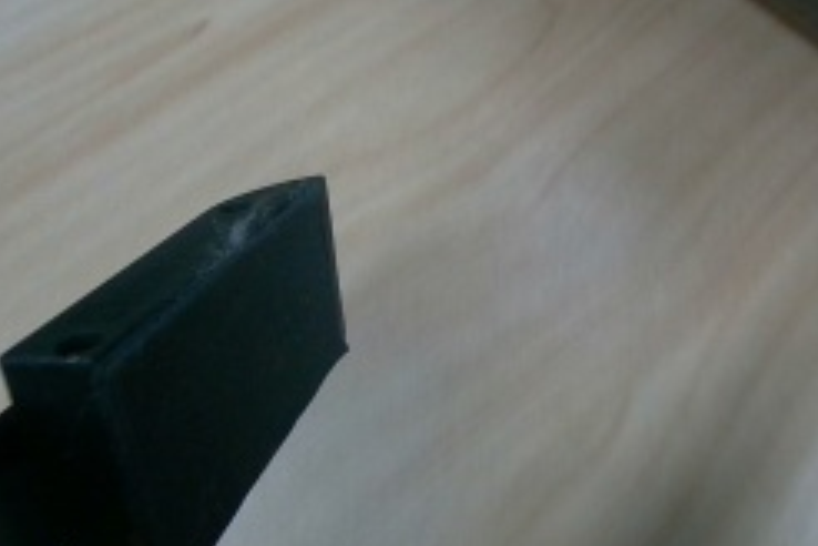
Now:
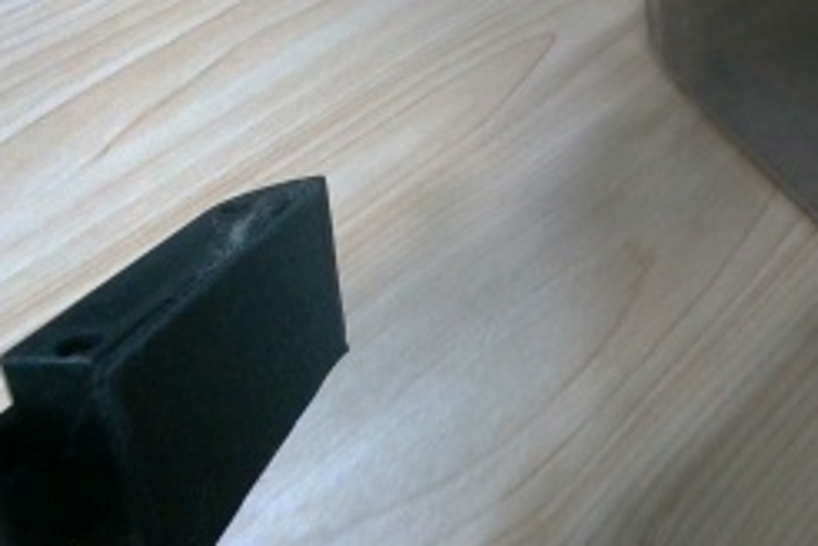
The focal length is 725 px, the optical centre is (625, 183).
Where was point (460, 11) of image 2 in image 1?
out of view
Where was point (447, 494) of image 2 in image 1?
[397, 156]
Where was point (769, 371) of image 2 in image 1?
[655, 75]
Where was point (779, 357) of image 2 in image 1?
[663, 66]
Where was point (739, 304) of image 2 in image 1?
[633, 34]
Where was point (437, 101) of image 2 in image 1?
out of view
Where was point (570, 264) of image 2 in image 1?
[497, 12]
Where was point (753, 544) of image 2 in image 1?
[638, 179]
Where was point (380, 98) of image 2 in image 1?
out of view
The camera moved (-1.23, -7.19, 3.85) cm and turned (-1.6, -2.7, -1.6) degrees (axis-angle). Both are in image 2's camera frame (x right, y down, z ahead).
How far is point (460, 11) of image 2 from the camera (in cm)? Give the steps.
Match in image 1: out of view, so can't triangulate
Depth: about 19.9 cm
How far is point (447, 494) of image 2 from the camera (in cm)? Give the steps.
Match in image 1: (397, 156)
Lens distortion: small
With the camera's turn undone = (397, 156) rotated by (1.6, 2.7, 1.6) degrees = (435, 130)
Shift in y = 130 - 494 = -364 px
Pixels from centre = 130 - 183 = -53 px
Depth = (focal length * move down - pixels from centre * move ahead) / shift = (725 * (-7.19) - (-53) * 3.85) / (-364) = (-5212.75 - (-204.05)) / (-364) = -5008.7 / (-364) = 13.8 cm
